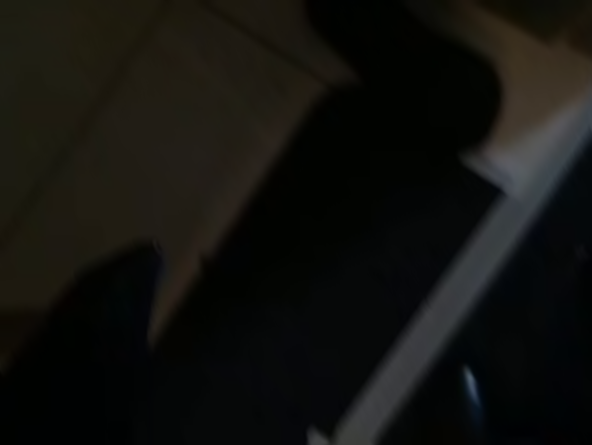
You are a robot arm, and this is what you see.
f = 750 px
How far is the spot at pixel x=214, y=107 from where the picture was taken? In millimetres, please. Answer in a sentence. The camera is 692 mm from the spot at pixel x=214, y=107.
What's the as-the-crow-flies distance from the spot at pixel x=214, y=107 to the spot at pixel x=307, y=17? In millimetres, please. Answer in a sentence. I get 120 mm.
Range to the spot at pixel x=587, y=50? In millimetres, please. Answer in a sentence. The spot at pixel x=587, y=50 sits about 631 mm away.
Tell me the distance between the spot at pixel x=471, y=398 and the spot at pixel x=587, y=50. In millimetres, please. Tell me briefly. Roughly 313 mm in a straight line.
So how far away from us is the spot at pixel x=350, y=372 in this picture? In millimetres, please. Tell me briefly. Roughly 660 mm.
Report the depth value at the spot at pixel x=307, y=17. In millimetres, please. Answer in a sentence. Its depth is about 678 mm.
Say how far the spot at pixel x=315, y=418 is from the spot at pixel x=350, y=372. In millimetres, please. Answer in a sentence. I get 49 mm.
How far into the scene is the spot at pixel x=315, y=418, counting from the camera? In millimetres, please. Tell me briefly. 663 mm from the camera.
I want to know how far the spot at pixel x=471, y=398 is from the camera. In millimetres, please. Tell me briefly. 643 mm or so.
